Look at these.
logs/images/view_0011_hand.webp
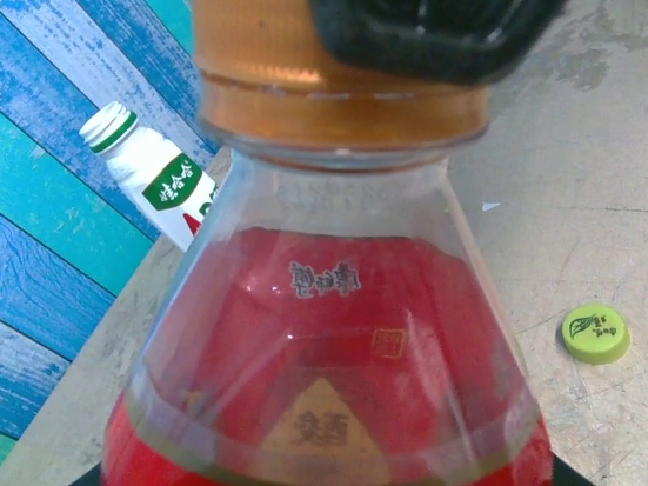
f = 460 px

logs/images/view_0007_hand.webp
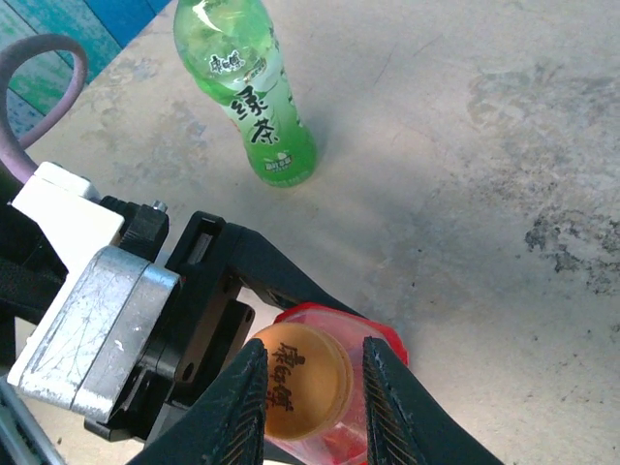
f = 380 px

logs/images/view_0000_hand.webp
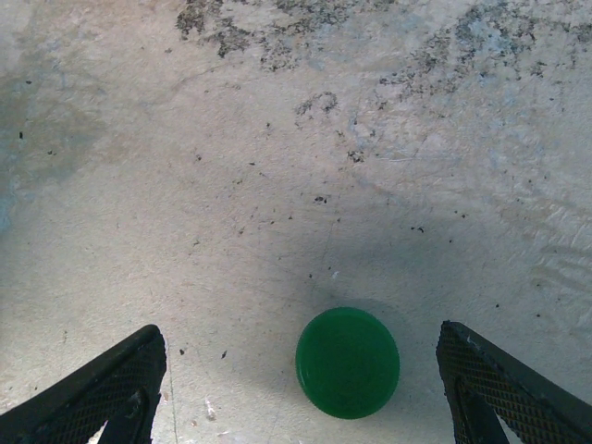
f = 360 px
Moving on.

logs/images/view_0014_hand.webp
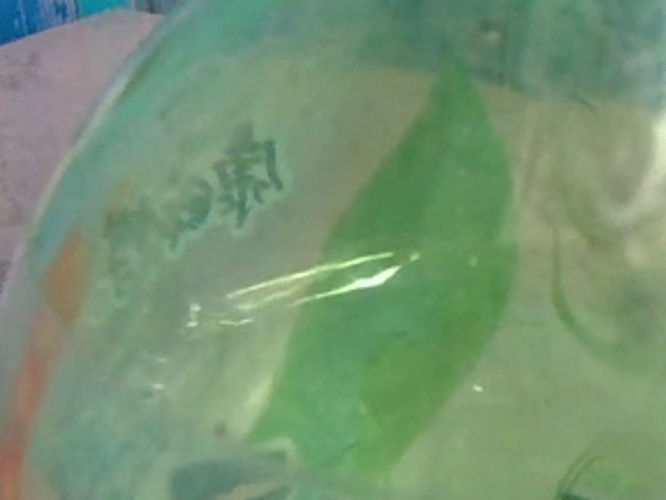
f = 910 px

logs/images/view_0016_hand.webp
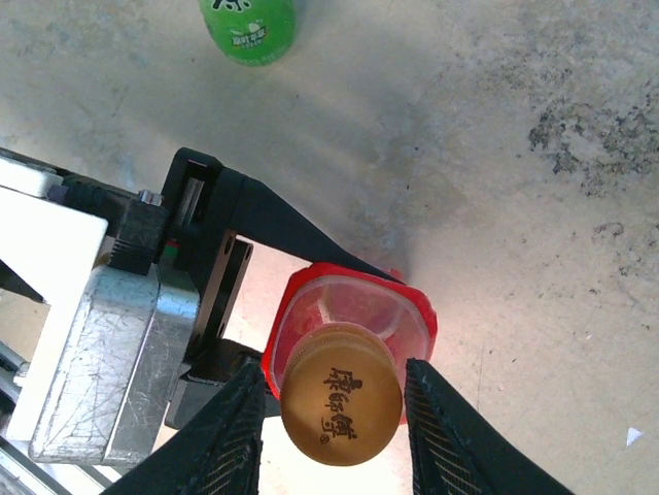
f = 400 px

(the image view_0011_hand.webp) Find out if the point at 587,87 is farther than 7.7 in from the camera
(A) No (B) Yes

(B) Yes

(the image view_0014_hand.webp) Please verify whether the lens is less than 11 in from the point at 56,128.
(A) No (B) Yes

(A) No

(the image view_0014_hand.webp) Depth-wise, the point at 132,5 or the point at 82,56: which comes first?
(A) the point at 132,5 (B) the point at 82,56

(B) the point at 82,56

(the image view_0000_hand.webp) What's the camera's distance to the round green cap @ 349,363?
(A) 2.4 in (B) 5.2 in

(B) 5.2 in

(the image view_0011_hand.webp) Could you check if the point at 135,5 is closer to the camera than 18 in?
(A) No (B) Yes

(A) No

